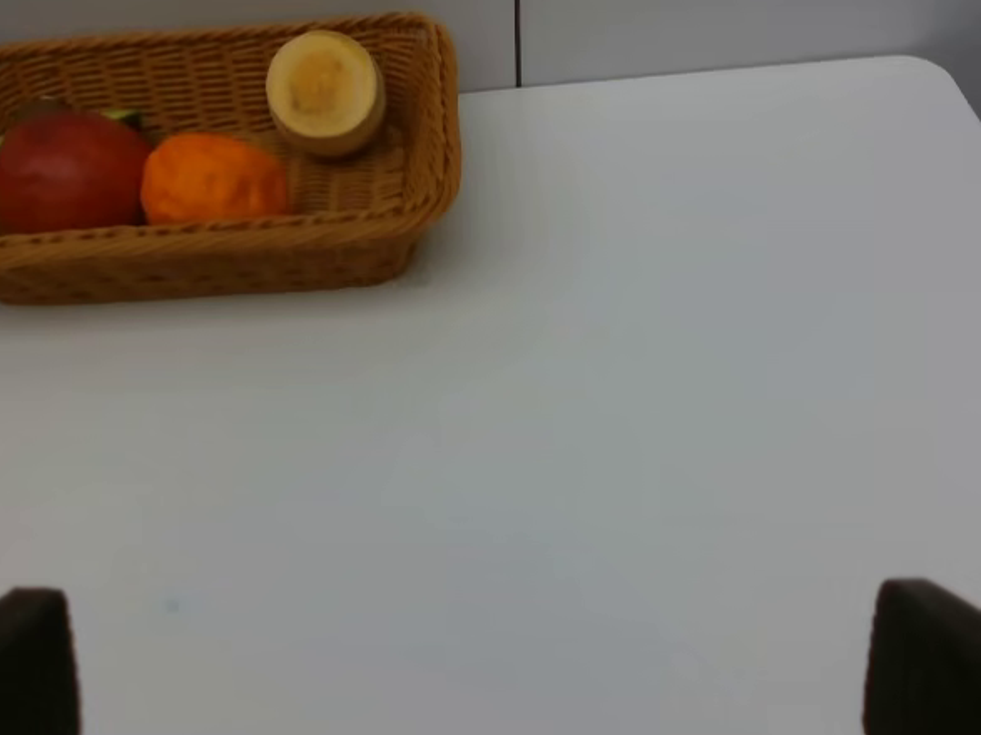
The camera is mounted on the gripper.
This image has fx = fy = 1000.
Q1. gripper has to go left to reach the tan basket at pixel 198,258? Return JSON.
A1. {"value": true}

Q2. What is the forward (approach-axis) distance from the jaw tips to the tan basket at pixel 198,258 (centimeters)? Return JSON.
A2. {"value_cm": 37.8}

